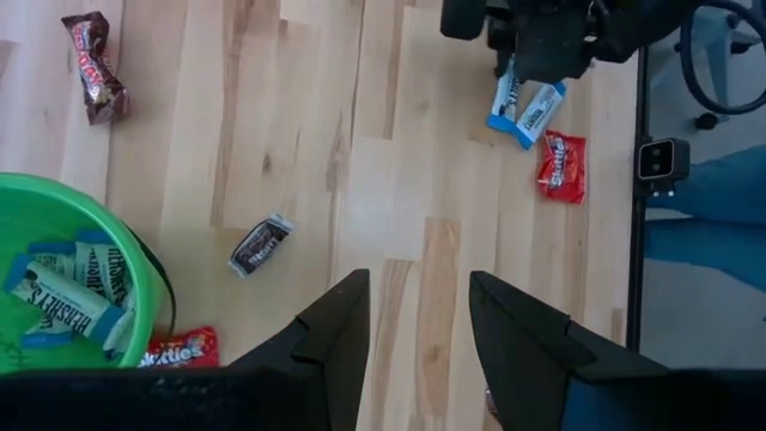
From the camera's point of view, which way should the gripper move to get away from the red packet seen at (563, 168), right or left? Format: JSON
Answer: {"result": "left"}
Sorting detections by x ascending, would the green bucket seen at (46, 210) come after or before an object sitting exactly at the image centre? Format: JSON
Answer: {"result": "before"}
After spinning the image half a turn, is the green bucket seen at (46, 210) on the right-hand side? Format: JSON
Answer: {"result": "yes"}
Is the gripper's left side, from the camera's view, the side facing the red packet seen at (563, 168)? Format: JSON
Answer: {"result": "no"}
